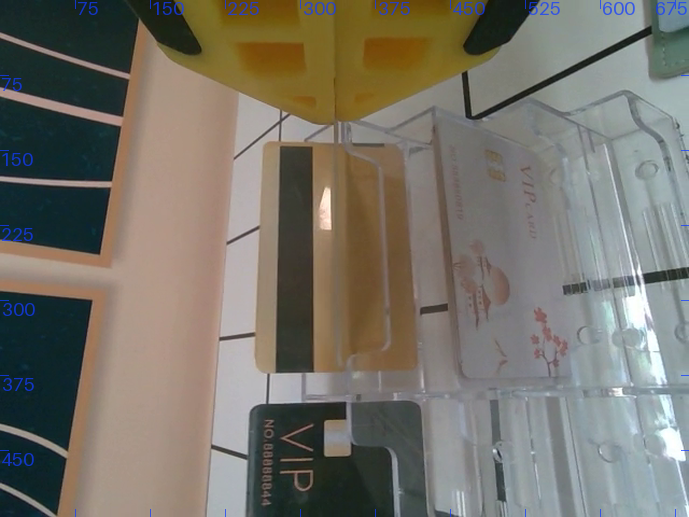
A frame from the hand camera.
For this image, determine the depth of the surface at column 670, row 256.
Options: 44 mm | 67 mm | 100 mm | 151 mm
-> 151 mm
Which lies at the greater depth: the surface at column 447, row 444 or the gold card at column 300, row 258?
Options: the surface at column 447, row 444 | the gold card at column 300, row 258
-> the surface at column 447, row 444
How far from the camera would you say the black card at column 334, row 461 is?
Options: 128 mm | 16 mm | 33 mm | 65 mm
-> 128 mm
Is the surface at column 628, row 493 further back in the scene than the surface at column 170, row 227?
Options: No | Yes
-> No
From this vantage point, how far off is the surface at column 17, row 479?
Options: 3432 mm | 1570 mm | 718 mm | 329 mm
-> 329 mm
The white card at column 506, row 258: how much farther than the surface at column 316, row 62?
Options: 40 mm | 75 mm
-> 75 mm
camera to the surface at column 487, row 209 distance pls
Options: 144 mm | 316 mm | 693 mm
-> 144 mm
